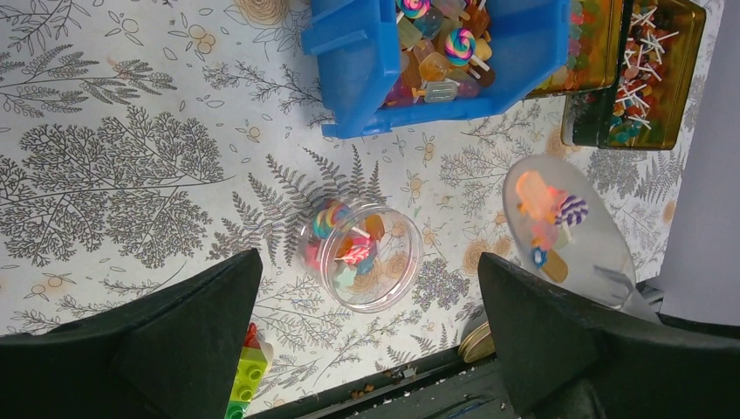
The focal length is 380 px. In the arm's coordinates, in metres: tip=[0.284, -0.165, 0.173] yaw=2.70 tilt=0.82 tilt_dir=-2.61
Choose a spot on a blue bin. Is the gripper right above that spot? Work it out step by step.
Blue bin: at (350, 37)
Where the gripper would land: (258, 196)
Error right in the image ≈ 0.032 m
Error up in the image ≈ 0.100 m
Image right, in the arm's axes = (cos(yaw), sin(yaw)) = (cos(2.70), sin(2.70)) = (-0.904, 0.427)
Image up, in the arm's axes = (-sin(yaw), cos(yaw)) = (-0.427, -0.904)
Move = error right × image right + error up × image up = 0.032 × (-0.904, 0.427) + 0.100 × (-0.427, -0.904) = (-0.072, -0.077) m
Goal = tip + move = (0.284, -0.165) + (-0.072, -0.077) = (0.212, -0.242) m
Length of the move = √((-0.072)² + (-0.077)²) = 0.105 m
Lined up (within 0.02 m)? 0.105 ≥ 0.02, so no
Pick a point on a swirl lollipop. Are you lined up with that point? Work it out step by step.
Swirl lollipop: at (461, 39)
Where the gripper would land: (258, 196)
Error right in the image ≈ 0.141 m
Error up in the image ≈ 0.115 m
Image right, in the arm's axes = (cos(yaw), sin(yaw)) = (cos(2.70), sin(2.70)) = (-0.904, 0.427)
Image up, in the arm's axes = (-sin(yaw), cos(yaw)) = (-0.427, -0.904)
Move = error right × image right + error up × image up = 0.141 × (-0.904, 0.427) + 0.115 × (-0.427, -0.904) = (-0.177, -0.044) m
Goal = tip + move = (0.284, -0.165) + (-0.177, -0.044) = (0.107, -0.209) m
Length of the move = √((-0.177)² + (-0.044)²) = 0.182 m
Lined up (within 0.02 m)? 0.182 ≥ 0.02, so no
